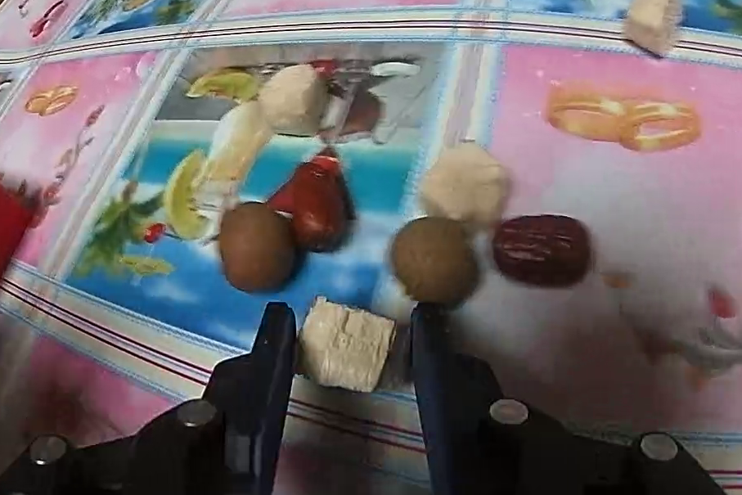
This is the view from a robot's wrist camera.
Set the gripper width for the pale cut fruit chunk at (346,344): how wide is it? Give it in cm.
I'd estimate 2.0 cm.
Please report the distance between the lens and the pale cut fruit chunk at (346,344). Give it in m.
It's roughly 0.107 m from the lens.
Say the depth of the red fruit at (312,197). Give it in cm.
14.3 cm from the camera.
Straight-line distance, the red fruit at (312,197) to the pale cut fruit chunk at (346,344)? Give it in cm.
It's about 4.9 cm.
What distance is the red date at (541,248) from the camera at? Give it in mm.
About 116 mm.
